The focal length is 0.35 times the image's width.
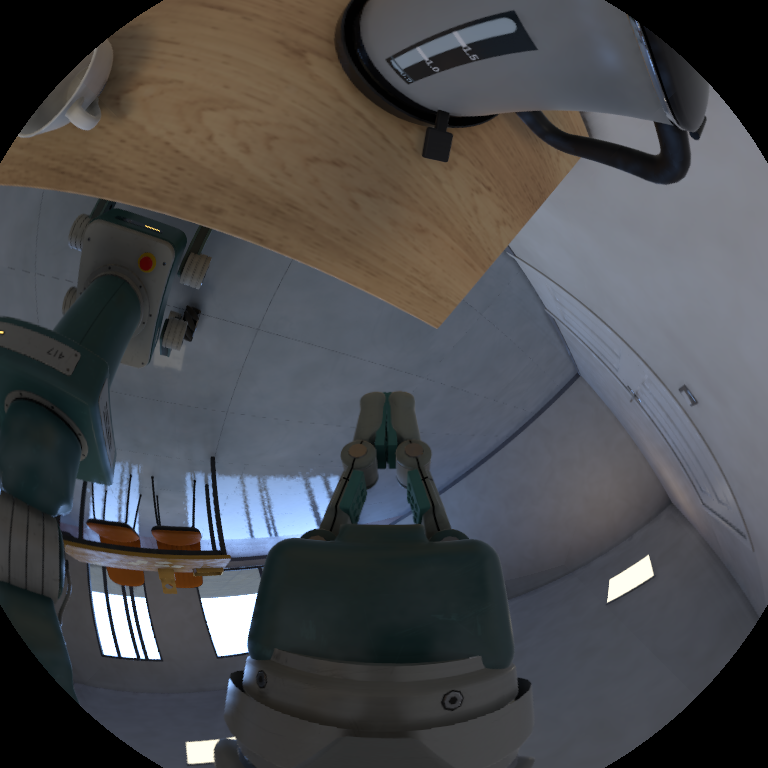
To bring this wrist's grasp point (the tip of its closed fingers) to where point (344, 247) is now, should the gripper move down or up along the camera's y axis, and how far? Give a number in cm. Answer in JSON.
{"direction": "up", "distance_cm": 15.2}

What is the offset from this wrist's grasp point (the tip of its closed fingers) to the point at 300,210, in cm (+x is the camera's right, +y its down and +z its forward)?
(-7.6, -17.1, 7.7)

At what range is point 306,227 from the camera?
211 millimetres

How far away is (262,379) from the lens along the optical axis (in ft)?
4.351

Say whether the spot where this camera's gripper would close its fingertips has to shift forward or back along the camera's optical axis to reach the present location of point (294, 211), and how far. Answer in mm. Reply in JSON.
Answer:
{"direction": "forward", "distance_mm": 75}

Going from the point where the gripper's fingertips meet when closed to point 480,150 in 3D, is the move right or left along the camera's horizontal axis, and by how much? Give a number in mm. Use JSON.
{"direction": "right", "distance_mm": 102}

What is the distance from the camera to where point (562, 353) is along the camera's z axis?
2.694 meters

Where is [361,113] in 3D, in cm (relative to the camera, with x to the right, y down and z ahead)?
(-1.9, -23.0, 14.3)

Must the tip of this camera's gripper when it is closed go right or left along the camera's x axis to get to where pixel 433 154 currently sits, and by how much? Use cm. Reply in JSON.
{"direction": "right", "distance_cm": 3.9}

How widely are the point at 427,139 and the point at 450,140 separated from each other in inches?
0.87

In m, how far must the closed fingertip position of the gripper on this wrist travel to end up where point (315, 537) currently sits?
0.065

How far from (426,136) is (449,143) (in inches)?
0.87

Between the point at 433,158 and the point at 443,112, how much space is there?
4.6 cm

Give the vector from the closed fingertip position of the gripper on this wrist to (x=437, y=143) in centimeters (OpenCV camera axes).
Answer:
(4.2, -21.3, 3.4)

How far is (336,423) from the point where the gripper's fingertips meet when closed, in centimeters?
182.0

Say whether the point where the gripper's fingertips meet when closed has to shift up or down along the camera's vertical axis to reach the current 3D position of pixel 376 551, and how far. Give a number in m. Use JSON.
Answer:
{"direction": "down", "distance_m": 0.021}

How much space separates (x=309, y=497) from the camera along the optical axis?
2.749 m

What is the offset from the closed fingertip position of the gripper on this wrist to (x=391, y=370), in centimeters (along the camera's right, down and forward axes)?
(4.6, -10.2, 157.7)

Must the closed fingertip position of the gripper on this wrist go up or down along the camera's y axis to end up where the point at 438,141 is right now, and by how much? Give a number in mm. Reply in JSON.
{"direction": "up", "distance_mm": 215}

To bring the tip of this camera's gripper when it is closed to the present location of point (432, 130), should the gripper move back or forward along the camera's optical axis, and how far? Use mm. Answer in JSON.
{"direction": "forward", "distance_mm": 24}
